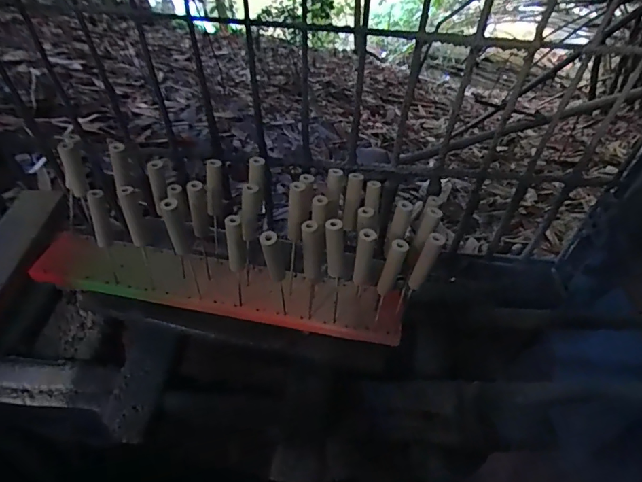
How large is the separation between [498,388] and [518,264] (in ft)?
2.467

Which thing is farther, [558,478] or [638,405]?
[558,478]

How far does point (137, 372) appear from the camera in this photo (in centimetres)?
67.1

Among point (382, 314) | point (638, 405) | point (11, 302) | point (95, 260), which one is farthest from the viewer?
point (638, 405)

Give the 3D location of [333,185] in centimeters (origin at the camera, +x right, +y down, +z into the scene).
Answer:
(1.7, -7.3, 60.8)

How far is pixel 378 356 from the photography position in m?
0.640

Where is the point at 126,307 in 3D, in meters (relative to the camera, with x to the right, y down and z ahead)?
(-0.290, 0.100, 0.692)

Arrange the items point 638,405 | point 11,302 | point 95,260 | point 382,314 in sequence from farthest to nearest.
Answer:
point 638,405, point 11,302, point 95,260, point 382,314

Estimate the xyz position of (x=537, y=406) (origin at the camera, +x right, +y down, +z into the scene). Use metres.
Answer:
(0.328, 0.250, 0.679)

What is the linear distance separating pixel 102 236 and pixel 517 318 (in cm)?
71.3

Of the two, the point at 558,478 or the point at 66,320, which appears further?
the point at 558,478

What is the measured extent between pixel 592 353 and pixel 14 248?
119.3 centimetres

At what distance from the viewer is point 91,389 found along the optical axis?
2.202 feet

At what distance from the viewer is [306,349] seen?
64.8 cm

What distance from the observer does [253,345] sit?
654 millimetres

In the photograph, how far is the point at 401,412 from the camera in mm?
652

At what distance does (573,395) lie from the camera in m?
0.687

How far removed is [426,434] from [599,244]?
2.489 feet

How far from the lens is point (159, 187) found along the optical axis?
23.86 inches

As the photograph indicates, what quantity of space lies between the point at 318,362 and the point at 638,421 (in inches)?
31.79

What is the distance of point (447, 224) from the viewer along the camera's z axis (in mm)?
2618

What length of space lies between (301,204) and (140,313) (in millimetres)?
308

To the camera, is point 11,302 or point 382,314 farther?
point 11,302
